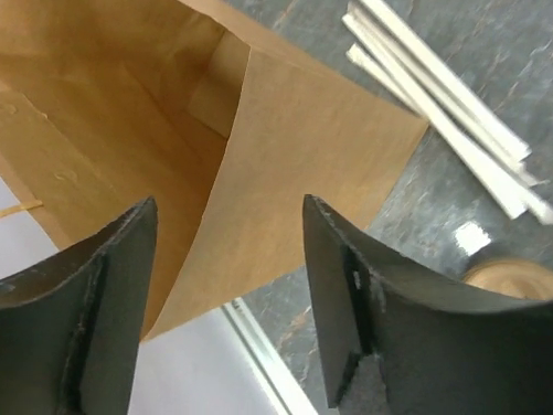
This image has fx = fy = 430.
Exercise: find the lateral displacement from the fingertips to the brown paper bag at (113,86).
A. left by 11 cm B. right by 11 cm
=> A.
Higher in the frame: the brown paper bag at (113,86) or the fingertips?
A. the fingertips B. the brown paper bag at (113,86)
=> B.
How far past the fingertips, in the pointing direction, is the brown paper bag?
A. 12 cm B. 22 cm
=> B.
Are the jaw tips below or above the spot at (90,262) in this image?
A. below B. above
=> B.
